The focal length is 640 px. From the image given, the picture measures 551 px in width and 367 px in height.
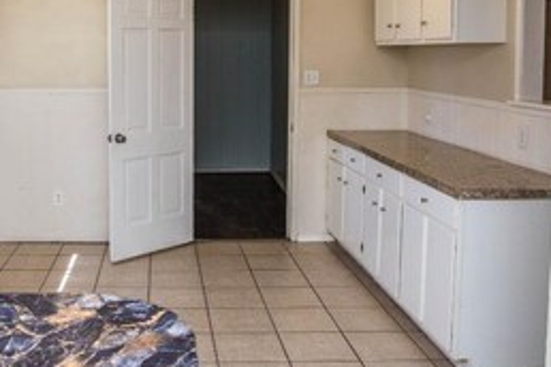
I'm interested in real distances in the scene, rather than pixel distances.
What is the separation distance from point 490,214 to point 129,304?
207cm

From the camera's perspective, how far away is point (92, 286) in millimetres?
4088

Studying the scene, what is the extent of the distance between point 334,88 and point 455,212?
2.21m

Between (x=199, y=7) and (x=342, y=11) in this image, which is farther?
(x=199, y=7)

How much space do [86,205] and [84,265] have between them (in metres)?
0.67

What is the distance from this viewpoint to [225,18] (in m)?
7.83

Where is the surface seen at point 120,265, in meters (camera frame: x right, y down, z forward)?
(-1.11, 0.58, 4.53)

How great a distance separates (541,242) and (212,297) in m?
1.81

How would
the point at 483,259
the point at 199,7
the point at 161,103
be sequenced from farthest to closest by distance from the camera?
the point at 199,7 > the point at 161,103 > the point at 483,259

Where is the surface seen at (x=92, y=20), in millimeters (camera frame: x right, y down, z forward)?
(-1424, -1274, 4740)

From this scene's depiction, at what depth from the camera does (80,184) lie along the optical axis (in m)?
4.96

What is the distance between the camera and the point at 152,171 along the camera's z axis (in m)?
4.71

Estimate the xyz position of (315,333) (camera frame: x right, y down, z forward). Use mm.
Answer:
(176, 780, 3636)

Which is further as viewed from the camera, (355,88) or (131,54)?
(355,88)

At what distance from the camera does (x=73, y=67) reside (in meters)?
4.79

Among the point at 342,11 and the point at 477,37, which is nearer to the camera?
the point at 477,37

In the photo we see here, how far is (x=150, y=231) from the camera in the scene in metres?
4.75

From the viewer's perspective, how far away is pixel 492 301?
326 centimetres

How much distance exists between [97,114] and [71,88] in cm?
29

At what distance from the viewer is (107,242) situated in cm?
504

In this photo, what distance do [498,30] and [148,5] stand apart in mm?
2256

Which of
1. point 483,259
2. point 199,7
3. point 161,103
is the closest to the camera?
point 483,259

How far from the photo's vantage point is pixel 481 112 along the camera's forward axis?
13.8ft
